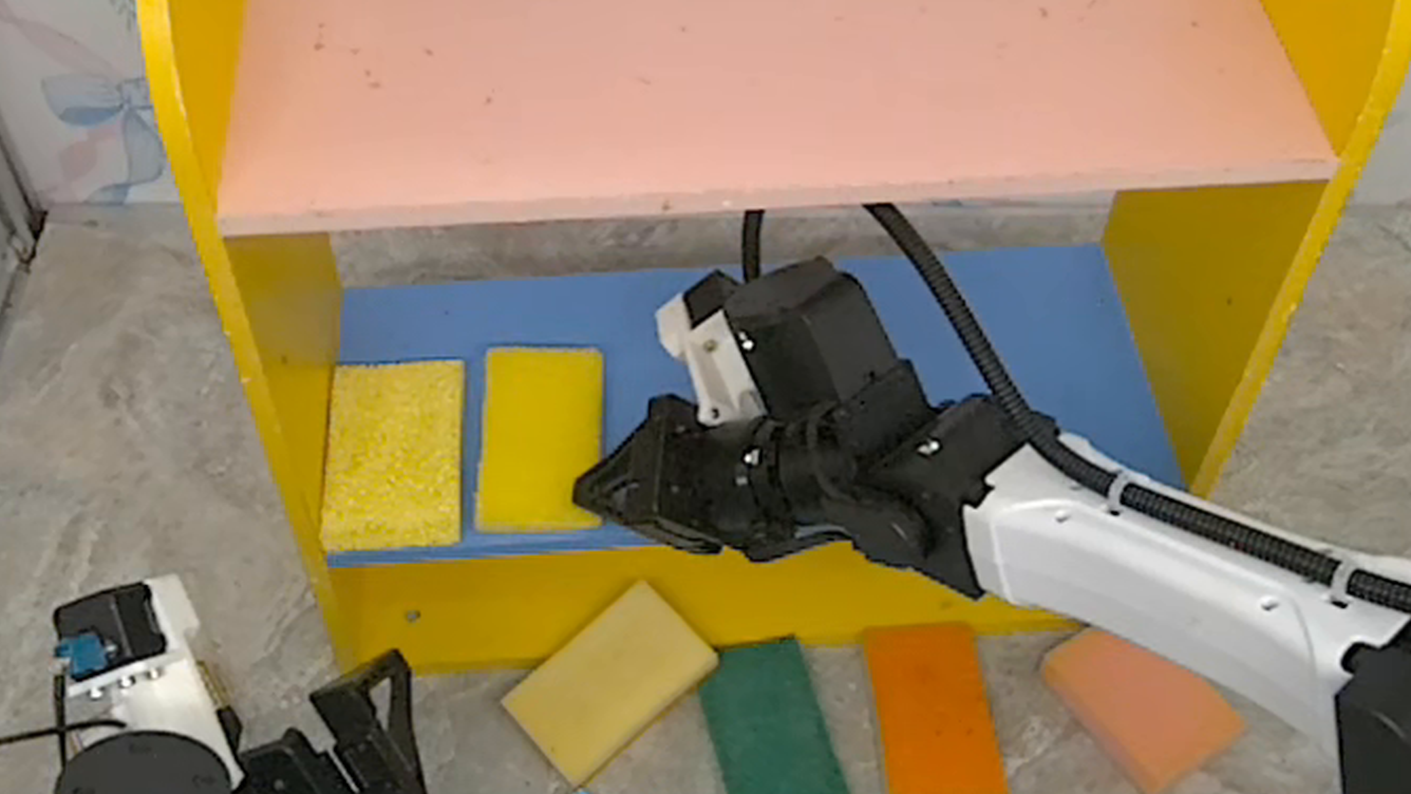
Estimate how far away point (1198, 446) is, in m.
0.862
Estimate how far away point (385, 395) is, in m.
0.922
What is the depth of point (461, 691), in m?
0.975
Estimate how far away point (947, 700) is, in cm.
95.8
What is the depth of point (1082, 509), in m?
0.626
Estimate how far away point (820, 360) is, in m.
0.706
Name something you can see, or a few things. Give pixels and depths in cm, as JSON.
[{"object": "orange scrub sponge", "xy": [936, 697], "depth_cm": 96.2}, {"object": "yellow shelf unit frame", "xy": [1217, 273], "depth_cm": 75.2}, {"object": "pale yellow sponge", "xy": [634, 662], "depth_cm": 96.1}, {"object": "dark green scrub sponge", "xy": [761, 712], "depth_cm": 94.6}]
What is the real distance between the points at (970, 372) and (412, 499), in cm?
35.1
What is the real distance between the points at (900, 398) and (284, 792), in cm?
32.0
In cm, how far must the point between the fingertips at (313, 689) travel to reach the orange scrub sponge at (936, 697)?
40.2
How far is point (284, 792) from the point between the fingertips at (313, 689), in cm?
10.7
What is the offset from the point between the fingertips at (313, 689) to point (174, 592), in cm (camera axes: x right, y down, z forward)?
-3.6, -5.7, -8.8
